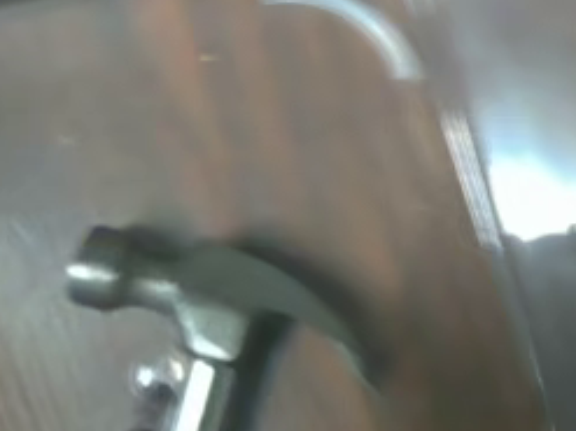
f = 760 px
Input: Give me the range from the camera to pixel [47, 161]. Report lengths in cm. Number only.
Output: 17.2
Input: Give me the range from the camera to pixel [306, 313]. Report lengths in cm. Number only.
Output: 17.1
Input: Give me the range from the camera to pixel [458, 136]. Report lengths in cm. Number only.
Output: 17.5
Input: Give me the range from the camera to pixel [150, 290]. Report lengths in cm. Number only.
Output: 16.9
